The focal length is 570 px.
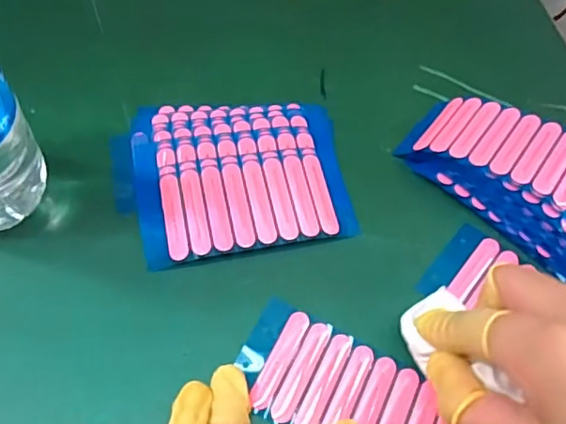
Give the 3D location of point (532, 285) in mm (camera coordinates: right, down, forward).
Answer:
(99, 29, 229)

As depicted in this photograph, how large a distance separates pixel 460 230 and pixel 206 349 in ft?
0.510

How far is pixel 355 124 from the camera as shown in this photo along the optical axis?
0.362 metres

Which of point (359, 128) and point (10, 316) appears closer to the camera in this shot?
point (10, 316)

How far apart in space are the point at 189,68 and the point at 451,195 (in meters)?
0.186

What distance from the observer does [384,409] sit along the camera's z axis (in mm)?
272

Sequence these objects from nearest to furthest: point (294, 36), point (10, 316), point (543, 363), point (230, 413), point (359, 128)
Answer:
point (543, 363)
point (230, 413)
point (10, 316)
point (359, 128)
point (294, 36)

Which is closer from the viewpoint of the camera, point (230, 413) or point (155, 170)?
point (230, 413)

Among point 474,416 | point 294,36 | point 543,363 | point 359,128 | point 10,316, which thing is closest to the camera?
point 543,363

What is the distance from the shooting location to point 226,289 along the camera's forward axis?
29.8 centimetres

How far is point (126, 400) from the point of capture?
0.267 metres

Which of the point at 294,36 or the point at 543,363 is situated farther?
the point at 294,36

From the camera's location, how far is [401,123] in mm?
364

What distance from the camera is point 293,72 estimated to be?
1.253ft

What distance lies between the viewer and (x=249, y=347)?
282mm

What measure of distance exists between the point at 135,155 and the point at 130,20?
0.402 ft

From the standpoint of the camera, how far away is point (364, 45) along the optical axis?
1.314 ft

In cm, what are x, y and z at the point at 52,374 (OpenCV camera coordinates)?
(-10.9, 7.7, 26.9)

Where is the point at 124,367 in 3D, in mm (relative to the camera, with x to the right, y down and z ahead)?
(-76, 75, 275)

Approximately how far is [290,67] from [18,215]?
195 millimetres

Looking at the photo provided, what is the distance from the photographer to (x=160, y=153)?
0.330 metres

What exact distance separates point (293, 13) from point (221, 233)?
19.2 cm

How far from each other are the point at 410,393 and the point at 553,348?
0.095 metres
